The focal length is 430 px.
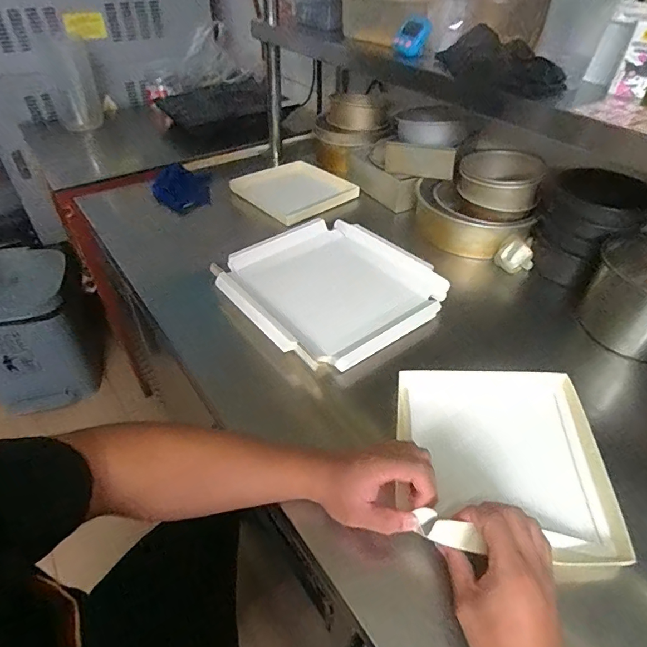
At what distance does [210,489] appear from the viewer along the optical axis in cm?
45.2

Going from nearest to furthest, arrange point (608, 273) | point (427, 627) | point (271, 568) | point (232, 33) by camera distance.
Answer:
point (427, 627), point (608, 273), point (271, 568), point (232, 33)

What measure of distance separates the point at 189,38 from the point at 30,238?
899mm

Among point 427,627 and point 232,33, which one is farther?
point 232,33

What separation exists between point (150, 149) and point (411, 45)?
2.962ft

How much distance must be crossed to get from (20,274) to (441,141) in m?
1.235

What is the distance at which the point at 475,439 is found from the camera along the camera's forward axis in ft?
1.774

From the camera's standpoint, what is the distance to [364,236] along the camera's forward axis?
838 millimetres

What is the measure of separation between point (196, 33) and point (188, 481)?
1.507 metres

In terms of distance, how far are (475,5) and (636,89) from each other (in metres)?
0.291

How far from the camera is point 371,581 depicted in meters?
0.459

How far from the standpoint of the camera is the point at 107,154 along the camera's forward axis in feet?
4.346

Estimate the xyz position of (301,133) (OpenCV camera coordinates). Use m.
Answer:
(-0.065, -0.558, 1.274)

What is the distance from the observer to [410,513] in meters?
0.430

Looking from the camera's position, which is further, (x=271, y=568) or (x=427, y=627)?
(x=271, y=568)

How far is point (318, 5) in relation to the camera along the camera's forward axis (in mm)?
934

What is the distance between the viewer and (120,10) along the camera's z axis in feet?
4.299

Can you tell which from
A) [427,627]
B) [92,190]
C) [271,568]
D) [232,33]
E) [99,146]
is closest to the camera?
[427,627]

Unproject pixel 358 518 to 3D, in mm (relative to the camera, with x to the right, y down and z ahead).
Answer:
(35, 195, 433)

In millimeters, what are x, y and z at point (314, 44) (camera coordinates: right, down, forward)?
(-22, -659, 1027)

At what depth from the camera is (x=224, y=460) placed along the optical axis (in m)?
0.456
